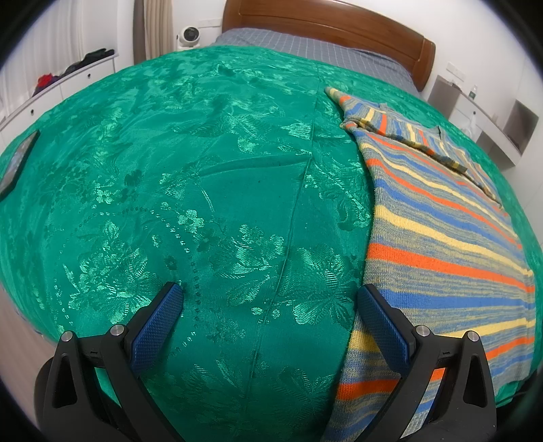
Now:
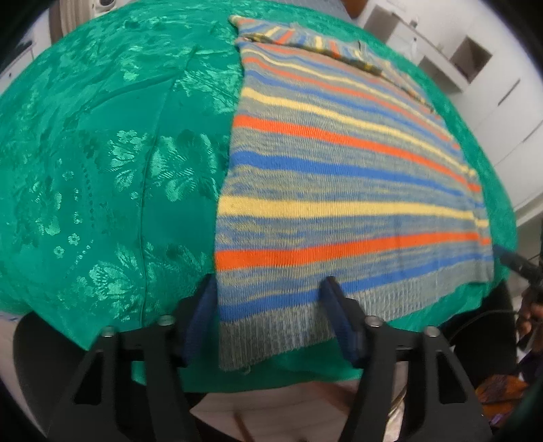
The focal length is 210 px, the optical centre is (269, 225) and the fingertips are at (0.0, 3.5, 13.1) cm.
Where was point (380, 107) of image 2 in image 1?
[472, 221]
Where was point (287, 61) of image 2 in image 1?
[399, 162]
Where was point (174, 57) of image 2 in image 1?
[293, 134]
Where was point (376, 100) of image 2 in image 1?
[468, 211]
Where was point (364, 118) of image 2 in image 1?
[463, 237]
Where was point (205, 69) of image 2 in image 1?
[328, 160]
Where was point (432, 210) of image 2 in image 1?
[499, 328]
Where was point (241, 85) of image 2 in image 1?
[370, 195]
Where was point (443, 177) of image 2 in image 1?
[510, 289]
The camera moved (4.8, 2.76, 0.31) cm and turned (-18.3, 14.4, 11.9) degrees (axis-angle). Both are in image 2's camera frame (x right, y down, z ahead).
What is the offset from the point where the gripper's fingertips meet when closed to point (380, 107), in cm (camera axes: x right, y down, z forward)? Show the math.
In image 1: (472, 221)
Lens distortion: too large to triangulate
Depth by eye ≈ 17.0 cm
Right of the camera ≈ 11.6 cm
Down from the camera ≈ -12.2 cm
Offset = (right, down, depth) - fingertips = (11.6, -12.2, 17.0) - (0.0, 3.5, 13.1) = (11.6, -15.7, 3.9) cm
Would closing now pinch that exact spot? no
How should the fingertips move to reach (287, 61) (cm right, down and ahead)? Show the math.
In image 1: (399, 162)
Lens distortion: too large to triangulate
Depth by eye ≈ 16.6 cm
Right of the camera ≈ 1.9 cm
Down from the camera ≈ -16.7 cm
Offset = (right, down, depth) - fingertips = (1.9, -16.7, 16.6) - (0.0, 3.5, 13.1) = (1.9, -20.2, 3.5) cm
Would closing now pinch that exact spot? no
